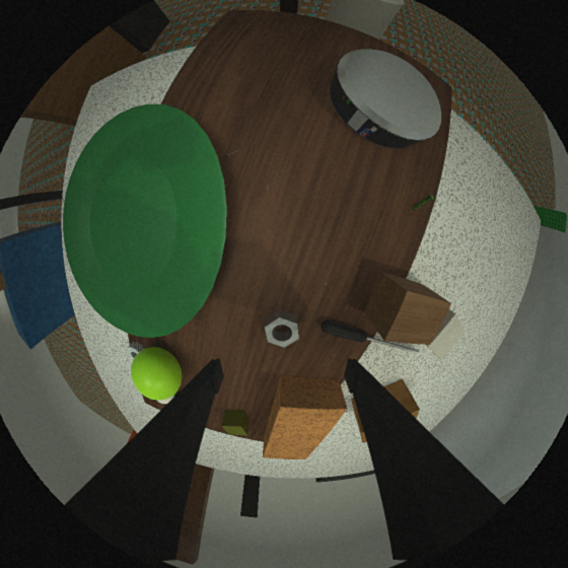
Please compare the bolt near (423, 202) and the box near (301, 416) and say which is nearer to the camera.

It's the bolt.

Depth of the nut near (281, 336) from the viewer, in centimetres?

It's about 16.1 cm away.

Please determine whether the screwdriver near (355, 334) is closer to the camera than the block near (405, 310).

nope

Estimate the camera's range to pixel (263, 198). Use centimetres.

12.8 cm.

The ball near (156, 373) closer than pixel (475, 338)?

yep

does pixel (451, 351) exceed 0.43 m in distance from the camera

nope

